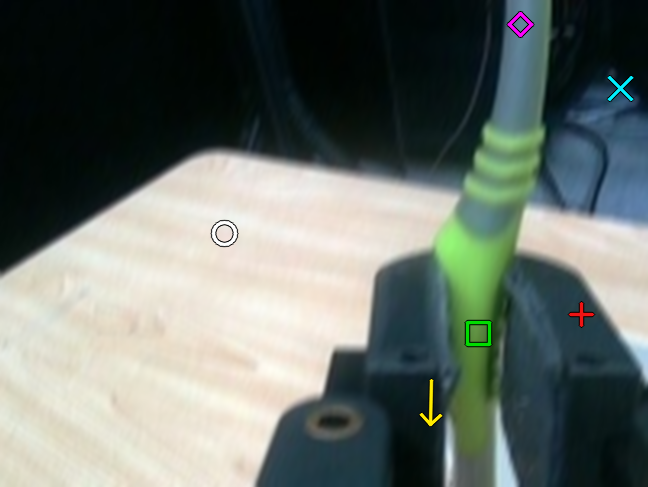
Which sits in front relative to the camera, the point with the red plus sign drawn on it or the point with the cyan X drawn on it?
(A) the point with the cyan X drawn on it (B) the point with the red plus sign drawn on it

B

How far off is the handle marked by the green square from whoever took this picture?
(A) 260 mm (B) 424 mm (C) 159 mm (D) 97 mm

D

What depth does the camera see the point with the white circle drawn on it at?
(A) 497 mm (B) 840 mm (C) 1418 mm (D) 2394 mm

A

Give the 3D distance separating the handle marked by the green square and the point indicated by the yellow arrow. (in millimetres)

25 mm

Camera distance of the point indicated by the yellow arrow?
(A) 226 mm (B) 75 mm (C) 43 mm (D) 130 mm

B

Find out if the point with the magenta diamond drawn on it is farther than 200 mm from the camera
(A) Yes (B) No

B

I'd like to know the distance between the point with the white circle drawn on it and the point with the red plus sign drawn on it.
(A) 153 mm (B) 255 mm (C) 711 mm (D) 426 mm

D

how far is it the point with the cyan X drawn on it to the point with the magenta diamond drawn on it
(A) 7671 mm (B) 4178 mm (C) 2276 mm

C

